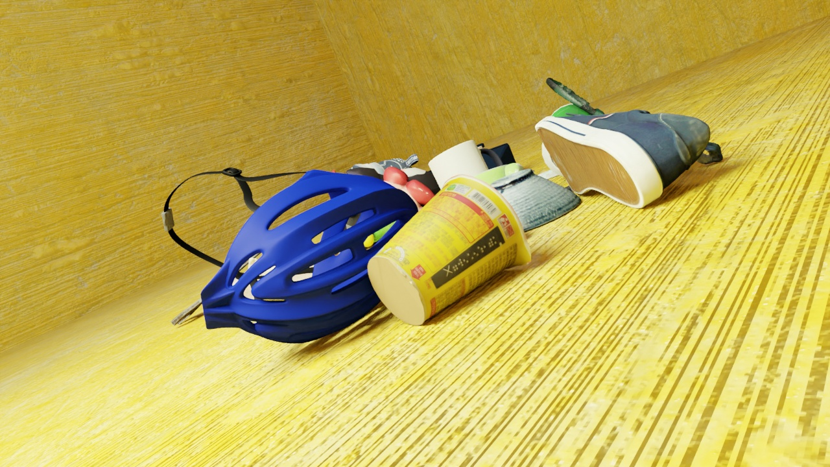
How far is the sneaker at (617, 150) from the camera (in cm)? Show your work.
Edge pixels: (541, 144), (722, 158)
Physical size across the view ≈ 20.6 cm
Apparent size = √((722 − 541)² + (158 − 144)²) = 182 px
Focal length ≈ 600 px
Distance = focal length × physical size ÷ apparent size = 600 × 20.6 ÷ 182 = 67.9 cm
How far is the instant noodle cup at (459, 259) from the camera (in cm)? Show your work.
Edge pixels: (373, 288), (512, 207)
Physical size across the view ≈ 13.9 cm
Apparent size = √((512 − 373)² + (288 − 207)²) = 161 px
Distance = focal length × physical size ÷ apparent size = 600 × 13.9 ÷ 161 = 51.8 cm
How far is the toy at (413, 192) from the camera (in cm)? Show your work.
Edge pixels: (363, 244), (432, 191)
Physical size across the view ≈ 13.6 cm
Apparent size = √((432 − 363)² + (244 − 191)²) = 87 px
Distance = focal length × physical size ÷ apparent size = 600 × 13.6 ÷ 87 = 93.8 cm
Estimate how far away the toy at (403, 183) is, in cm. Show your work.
Edge pixels: (346, 172), (431, 172)
Physical size across the view ≈ 14.7 cm
Apparent size = 431 − 346 = 85 px
Distance = focal length × physical size ÷ apparent size = 600 × 14.7 ÷ 85 = 103.8 cm
